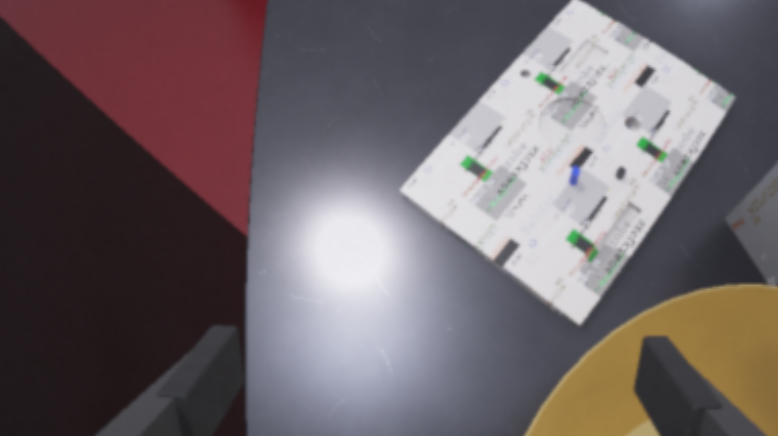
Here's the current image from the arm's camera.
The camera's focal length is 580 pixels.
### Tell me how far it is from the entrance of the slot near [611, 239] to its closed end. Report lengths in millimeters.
7

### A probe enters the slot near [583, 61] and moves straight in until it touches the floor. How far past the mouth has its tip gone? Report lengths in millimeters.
4

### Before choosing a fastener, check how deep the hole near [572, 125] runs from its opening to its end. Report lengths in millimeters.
4

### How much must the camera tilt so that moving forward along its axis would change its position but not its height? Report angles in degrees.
67

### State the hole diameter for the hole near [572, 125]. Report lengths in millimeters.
46

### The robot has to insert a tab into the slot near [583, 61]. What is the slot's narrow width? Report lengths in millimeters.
20

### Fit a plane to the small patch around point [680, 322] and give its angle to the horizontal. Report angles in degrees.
64

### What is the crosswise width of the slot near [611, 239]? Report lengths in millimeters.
10

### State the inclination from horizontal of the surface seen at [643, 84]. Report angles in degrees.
0

